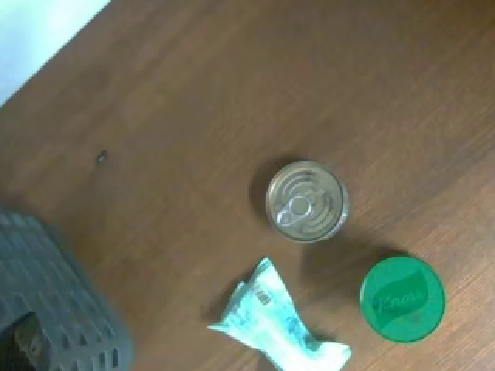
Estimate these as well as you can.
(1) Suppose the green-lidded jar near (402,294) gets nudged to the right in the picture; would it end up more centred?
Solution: No
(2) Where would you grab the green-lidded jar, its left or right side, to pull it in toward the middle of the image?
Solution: Left
